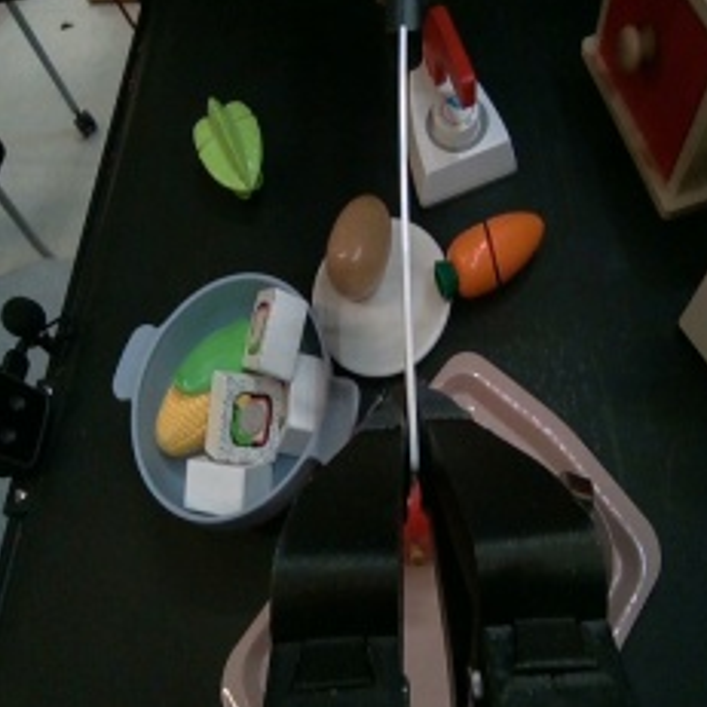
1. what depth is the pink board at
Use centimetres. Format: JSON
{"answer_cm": 29.1}
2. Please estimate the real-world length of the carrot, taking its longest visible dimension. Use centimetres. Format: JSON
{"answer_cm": 7.9}
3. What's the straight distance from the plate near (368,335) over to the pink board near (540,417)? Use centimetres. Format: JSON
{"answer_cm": 12.1}
